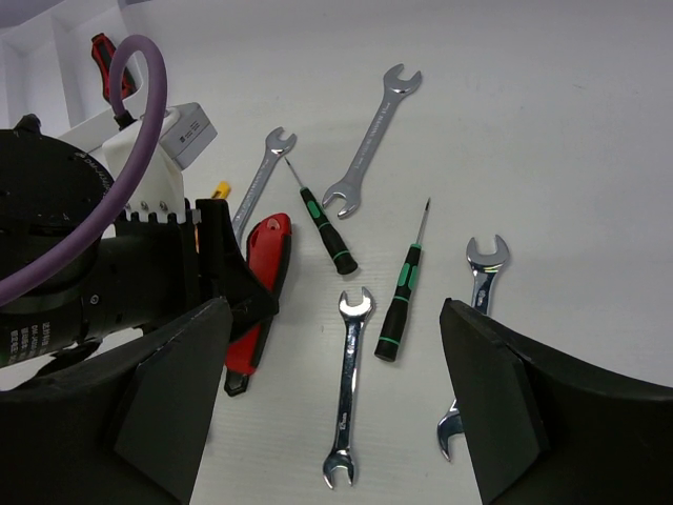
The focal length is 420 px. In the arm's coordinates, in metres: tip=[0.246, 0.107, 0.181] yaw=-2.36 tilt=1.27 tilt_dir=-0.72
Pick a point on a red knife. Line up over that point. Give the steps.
Red knife: at (269, 239)
Going straight down, the gripper lands at: (394, 373)
Offset right in the image ~ -0.100 m
Offset up in the image ~ 0.115 m
Image right, in the arm's axes = (cos(yaw), sin(yaw)) = (cos(-2.36), sin(-2.36)) = (-0.710, -0.704)
Image up, in the arm's axes = (-sin(yaw), cos(yaw)) = (0.704, -0.710)
Move = offset right * image right + offset up * image up = -0.100 * (-0.710, -0.704) + 0.115 * (0.704, -0.710) = (0.152, -0.011) m
Goal = tip + move = (0.246, 0.107) + (0.152, -0.011) = (0.398, 0.096) m
Distance to move = sqrt(0.152**2 + (-0.011)**2) = 0.152 m
Lined up already (within 0.02 m)? 0.152 >= 0.02, so no
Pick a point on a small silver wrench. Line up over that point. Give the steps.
Small silver wrench: at (487, 265)
Going straight down, the gripper lands at: (394, 373)
Offset right in the image ~ 0.078 m
Offset up in the image ~ 0.079 m
Image right, in the arm's axes = (cos(yaw), sin(yaw)) = (cos(-2.36), sin(-2.36)) = (-0.710, -0.704)
Image up, in the arm's axes = (-sin(yaw), cos(yaw)) = (0.704, -0.710)
Move = offset right * image right + offset up * image up = 0.078 * (-0.710, -0.704) + 0.079 * (0.704, -0.710) = (0.000, -0.111) m
Goal = tip + move = (0.246, 0.107) + (0.000, -0.111) = (0.246, -0.004) m
Distance to move = sqrt(0.000**2 + (-0.111)**2) = 0.111 m
Lined up already (within 0.02 m)? 0.111 >= 0.02, so no
